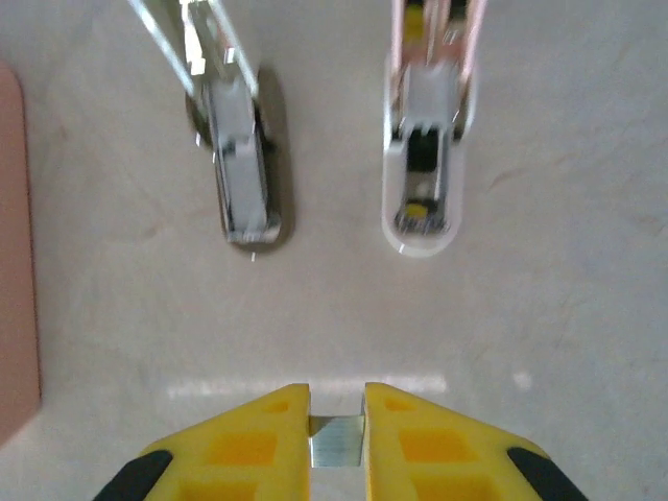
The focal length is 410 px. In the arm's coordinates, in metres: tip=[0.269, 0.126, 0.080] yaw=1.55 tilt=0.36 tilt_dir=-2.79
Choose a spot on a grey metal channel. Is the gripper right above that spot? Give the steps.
Grey metal channel: at (240, 177)
Spot straight below the gripper: (358, 319)
Offset right in the image ≈ -0.039 m
Offset up in the image ≈ 0.054 m
Image right, in the arm's axes = (cos(yaw), sin(yaw)) = (cos(1.55), sin(1.55)) = (0.021, 1.000)
Image up, in the arm's axes = (-sin(yaw), cos(yaw)) = (-1.000, 0.021)
Move = offset right × image right + offset up × image up = -0.039 × (0.021, 1.000) + 0.054 × (-1.000, 0.021) = (-0.055, -0.038) m
New position = tip + move = (0.269, 0.126) + (-0.055, -0.038) = (0.214, 0.088) m
Length of the move = √((-0.055)² + (-0.038)²) = 0.067 m
Lined up (within 0.02 m)? 0.067 ≥ 0.02, so no
